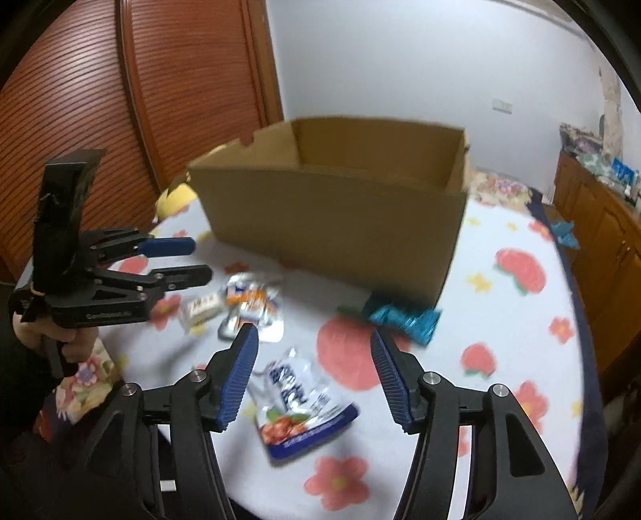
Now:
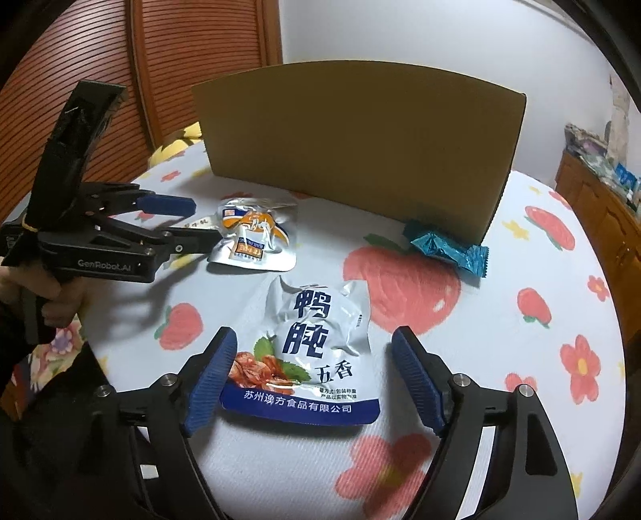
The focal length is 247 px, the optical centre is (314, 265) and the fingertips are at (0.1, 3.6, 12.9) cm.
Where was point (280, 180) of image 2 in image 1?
[271, 250]
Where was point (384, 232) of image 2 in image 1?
[353, 303]
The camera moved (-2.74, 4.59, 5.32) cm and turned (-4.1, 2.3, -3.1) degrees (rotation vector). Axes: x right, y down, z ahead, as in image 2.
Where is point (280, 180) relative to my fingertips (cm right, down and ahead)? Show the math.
Match in image 1: (271, 250)
Lens distortion: too large to triangulate
Depth by eye: about 23.0 cm
Right of the camera: about -3.3 cm
Down from the camera: about -8.3 cm
From the fingertips = (right, down, depth) - fingertips = (-3.3, -8.3, 23.0) - (0.1, 3.6, 12.9) = (-3.4, -11.9, 10.1) cm
Is that point where the fingertips would close? no
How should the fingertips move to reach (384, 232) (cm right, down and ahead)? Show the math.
Match in image 1: (353, 303)
Lens distortion: small
Without the rotation = (353, 303) rotated by (4.1, -2.3, 3.1) degrees = (341, 287)
Parallax in y = 287 - 232 = 55 px
Pixels from centre = 287 - 265 = 22 px
Depth = (focal length * move down - pixels from centre * move ahead) / parallax = (247 * 4.59 - 22 * 5.32) / 55 = (1133.73 - 117.04) / 55 = 1016.69 / 55 = 18.5 cm
Right of the camera: about 5.5 cm
Down from the camera: about -2.5 cm
From the fingertips = (right, down, depth) - fingertips = (5.5, -2.5, 18.5) - (0.1, 3.6, 12.9) = (5.4, -6.1, 5.6) cm
Is that point where the fingertips would close? no
